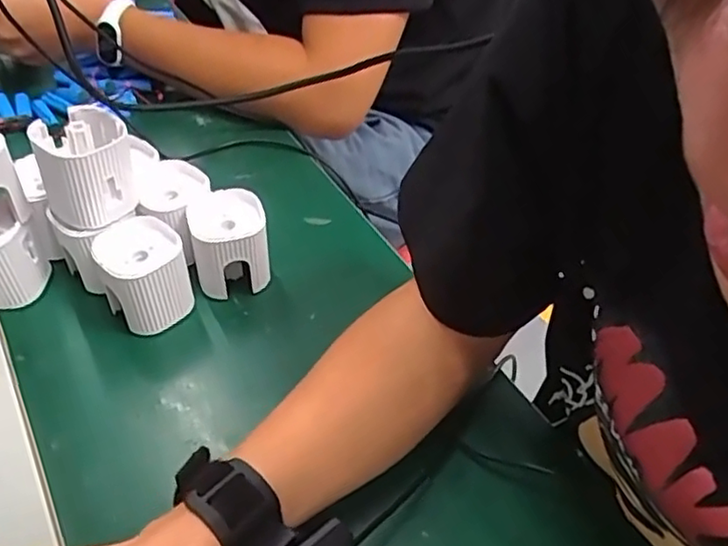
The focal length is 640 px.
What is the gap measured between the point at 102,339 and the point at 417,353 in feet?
0.795

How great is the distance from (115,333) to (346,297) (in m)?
0.175

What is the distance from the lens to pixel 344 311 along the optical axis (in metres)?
0.493

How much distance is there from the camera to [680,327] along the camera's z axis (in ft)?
0.809

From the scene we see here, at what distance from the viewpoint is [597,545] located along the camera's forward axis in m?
0.378

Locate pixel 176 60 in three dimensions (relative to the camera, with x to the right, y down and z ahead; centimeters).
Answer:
(-17.0, -19.2, 58.3)

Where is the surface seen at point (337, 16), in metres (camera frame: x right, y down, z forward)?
(-0.026, -0.249, 0.624)

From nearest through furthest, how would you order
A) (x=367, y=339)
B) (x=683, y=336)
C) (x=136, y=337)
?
1. (x=683, y=336)
2. (x=367, y=339)
3. (x=136, y=337)

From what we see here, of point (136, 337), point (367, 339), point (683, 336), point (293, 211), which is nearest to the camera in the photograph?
point (683, 336)

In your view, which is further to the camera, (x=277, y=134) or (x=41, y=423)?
(x=277, y=134)

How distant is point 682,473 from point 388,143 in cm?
62.3

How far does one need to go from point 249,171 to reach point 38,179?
18.1 cm

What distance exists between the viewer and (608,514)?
38.5 cm

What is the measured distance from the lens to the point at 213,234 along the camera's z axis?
1.570ft

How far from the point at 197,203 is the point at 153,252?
0.052m

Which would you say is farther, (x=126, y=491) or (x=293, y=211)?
(x=293, y=211)

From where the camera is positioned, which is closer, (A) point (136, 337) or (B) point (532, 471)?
(B) point (532, 471)

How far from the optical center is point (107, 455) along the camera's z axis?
40.9 centimetres

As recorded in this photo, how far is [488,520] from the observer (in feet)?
1.277

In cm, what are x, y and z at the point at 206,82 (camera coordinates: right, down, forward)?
(-14.7, -17.8, 60.1)

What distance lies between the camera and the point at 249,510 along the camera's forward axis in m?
0.303

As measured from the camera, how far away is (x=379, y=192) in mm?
821

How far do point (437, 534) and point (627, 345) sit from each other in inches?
7.33
